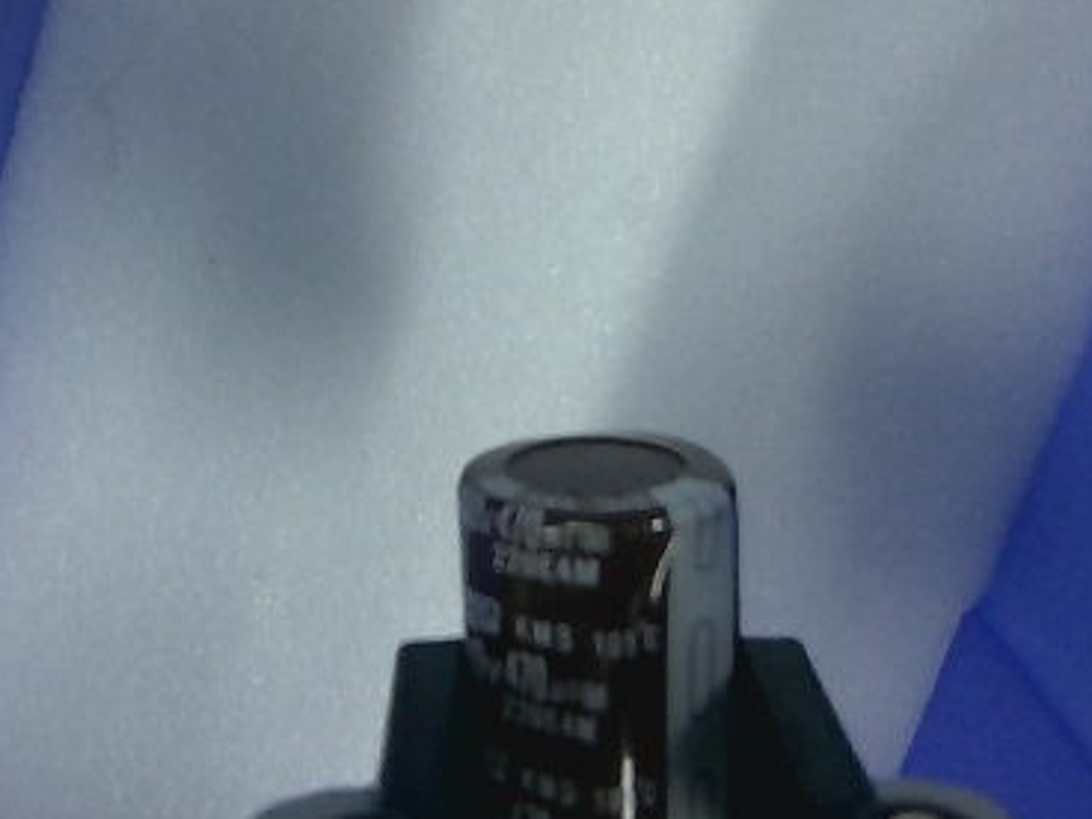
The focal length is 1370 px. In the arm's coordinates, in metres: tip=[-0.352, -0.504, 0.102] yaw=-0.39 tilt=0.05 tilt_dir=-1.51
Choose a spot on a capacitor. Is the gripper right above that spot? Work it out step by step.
Capacitor: pixel (597, 586)
Spot straight below the gripper: (600, 723)
Error right in the picture ≈ -0.003 m
Error up in the picture ≈ 0.028 m
Picture right, in the arm's axes = (cos(yaw), sin(yaw)) = (cos(-0.39), sin(-0.39)) = (0.925, -0.380)
Picture up, in the arm's axes = (-sin(yaw), cos(yaw)) = (0.380, 0.925)
Move = error right × picture right + error up × picture up = -0.003 × (0.925, -0.380) + 0.028 × (0.380, 0.925) = (0.008, 0.027) m
New position = tip + move = (-0.352, -0.504) + (0.008, 0.027) = (-0.344, -0.477) m
Length of the move = √(0.008² + 0.027²) = 0.028 m
Lined up (within 0.02 m)? 0.028 ≥ 0.02, so no
